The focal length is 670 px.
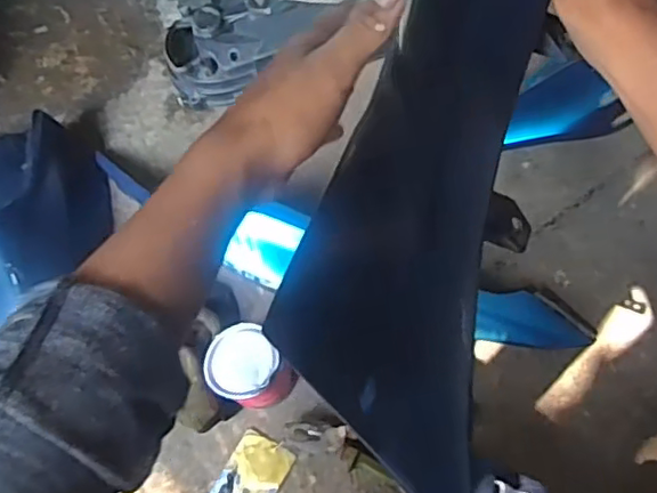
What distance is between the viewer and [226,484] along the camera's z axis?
667mm

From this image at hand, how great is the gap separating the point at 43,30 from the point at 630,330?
32.59 inches

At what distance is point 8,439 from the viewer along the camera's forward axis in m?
0.252

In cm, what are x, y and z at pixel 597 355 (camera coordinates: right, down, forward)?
(27.8, 11.3, 65.2)

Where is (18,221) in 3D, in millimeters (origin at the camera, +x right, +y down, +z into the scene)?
(-314, -23, 730)

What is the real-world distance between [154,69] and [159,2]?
0.105 metres

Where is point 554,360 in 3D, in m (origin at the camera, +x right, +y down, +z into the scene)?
(0.234, 0.117, 0.656)

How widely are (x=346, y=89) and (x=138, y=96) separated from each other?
0.598 meters

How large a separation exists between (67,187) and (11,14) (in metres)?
0.326

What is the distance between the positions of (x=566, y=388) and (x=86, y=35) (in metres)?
0.745

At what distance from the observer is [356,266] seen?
0.878 feet

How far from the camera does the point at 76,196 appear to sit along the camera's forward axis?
78.6 cm

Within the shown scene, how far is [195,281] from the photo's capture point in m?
0.321

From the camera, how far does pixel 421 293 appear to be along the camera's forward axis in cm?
24.7

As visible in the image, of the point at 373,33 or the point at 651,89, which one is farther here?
the point at 373,33

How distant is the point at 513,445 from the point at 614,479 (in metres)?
0.099

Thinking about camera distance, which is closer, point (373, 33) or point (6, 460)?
point (6, 460)

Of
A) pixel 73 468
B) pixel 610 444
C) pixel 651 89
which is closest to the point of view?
pixel 73 468

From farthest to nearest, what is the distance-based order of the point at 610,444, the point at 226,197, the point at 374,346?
the point at 610,444 → the point at 226,197 → the point at 374,346

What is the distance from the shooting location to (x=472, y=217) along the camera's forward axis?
0.273 metres

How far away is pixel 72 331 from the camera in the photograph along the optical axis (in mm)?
276

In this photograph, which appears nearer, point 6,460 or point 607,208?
point 6,460

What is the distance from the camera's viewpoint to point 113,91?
881mm
